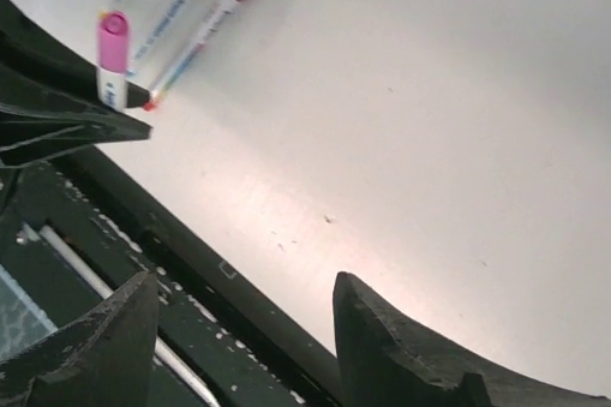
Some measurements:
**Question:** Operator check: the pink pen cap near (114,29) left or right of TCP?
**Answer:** left

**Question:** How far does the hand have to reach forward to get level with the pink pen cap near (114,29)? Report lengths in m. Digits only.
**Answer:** 0.109

